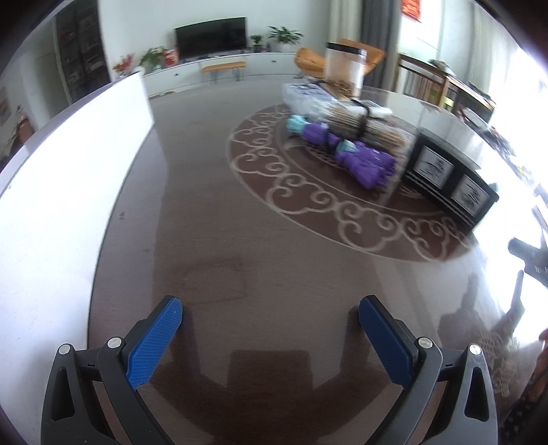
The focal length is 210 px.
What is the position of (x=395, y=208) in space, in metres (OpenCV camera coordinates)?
(0.110, -0.025, 0.158)

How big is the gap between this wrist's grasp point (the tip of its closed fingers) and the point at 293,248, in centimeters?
3.3

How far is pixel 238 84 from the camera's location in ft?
1.285

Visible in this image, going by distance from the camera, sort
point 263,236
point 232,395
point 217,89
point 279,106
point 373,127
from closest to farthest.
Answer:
point 232,395 → point 263,236 → point 373,127 → point 279,106 → point 217,89

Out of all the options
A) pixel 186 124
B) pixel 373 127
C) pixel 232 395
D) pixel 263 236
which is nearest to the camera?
pixel 232 395

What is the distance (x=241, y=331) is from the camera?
107 millimetres

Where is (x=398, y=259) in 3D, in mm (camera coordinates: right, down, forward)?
(93, 16, 130)

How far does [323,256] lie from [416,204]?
0.382 ft

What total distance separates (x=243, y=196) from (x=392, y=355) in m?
0.146

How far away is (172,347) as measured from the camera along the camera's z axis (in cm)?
9.9

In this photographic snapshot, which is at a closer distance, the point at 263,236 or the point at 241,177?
the point at 263,236

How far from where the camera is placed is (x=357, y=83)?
0.334 meters

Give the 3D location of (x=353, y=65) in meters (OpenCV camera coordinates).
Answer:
(0.174, -0.353, 0.298)

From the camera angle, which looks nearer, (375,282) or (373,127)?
(375,282)

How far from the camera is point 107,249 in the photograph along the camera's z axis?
0.137m

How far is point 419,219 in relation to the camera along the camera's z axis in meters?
0.152

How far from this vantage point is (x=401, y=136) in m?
0.194

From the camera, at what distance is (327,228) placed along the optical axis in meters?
0.146

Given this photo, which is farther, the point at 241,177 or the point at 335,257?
the point at 241,177

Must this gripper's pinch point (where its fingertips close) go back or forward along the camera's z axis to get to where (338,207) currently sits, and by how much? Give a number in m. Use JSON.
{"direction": "forward", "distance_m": 0.028}

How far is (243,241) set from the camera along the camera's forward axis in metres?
0.140

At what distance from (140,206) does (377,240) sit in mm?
199

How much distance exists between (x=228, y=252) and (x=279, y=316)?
0.053 m

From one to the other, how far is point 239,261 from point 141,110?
0.907 feet

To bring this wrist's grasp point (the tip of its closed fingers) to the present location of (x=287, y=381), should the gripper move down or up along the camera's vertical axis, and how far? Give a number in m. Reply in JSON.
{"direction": "down", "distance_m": 0.039}

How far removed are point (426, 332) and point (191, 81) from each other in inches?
115.42

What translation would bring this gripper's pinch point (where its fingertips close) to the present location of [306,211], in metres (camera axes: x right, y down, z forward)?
(0.029, -0.054, 0.025)
